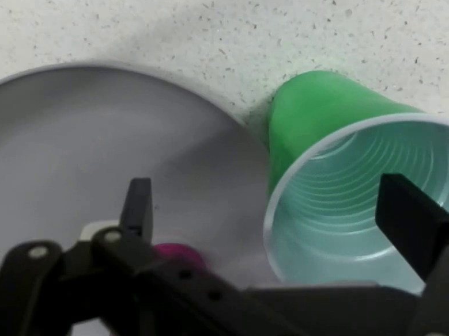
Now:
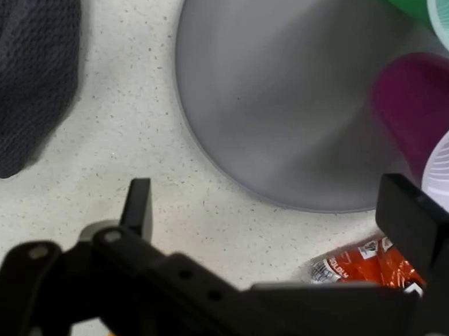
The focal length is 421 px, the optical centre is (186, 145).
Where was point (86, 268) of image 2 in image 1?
on the gripper
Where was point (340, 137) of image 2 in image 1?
hidden
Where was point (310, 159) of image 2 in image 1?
hidden
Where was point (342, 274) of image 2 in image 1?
out of view
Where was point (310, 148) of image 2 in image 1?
hidden
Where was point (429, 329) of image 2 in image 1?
on the gripper
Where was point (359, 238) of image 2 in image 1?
out of view
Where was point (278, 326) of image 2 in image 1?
on the gripper
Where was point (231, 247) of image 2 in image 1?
out of view
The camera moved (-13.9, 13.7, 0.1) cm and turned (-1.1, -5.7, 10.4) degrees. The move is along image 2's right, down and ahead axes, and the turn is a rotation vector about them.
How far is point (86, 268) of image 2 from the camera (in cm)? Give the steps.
Same point in image 1: it moves with the camera, so can't triangulate
Depth ≈ 10.9 cm
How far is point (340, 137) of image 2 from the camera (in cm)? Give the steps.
Same point in image 1: hidden, so can't triangulate
Depth ≈ 34.5 cm
